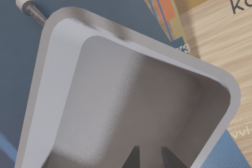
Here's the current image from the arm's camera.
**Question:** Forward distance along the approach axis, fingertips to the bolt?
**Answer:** About 0.060 metres

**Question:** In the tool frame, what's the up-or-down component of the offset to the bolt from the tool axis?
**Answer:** 0.129 metres up

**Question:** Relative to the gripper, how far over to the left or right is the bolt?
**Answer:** 0.131 metres to the left

